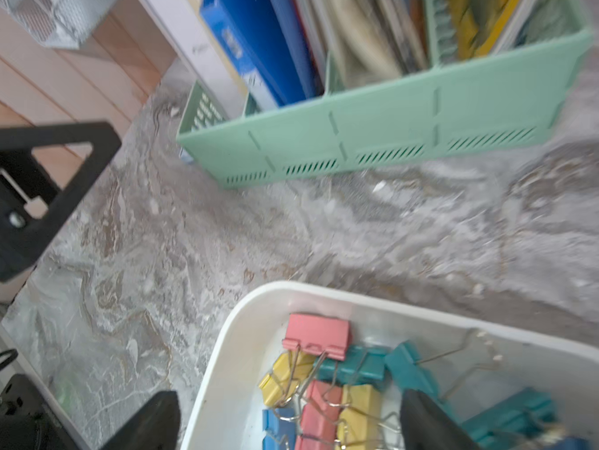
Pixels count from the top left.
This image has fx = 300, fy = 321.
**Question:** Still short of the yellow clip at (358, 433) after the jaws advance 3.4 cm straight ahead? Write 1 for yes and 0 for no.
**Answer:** 1

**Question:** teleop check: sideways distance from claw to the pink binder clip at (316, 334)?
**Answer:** 1.7 cm to the right.

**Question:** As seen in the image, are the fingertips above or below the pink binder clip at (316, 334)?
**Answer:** Below.

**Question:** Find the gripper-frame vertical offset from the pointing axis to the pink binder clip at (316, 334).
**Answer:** 7.8 cm down.

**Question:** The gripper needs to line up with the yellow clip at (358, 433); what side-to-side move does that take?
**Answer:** 4.3 cm to the right.

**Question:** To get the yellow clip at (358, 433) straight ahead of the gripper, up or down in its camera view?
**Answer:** Down.

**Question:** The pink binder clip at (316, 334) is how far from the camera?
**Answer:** 22.9 cm.

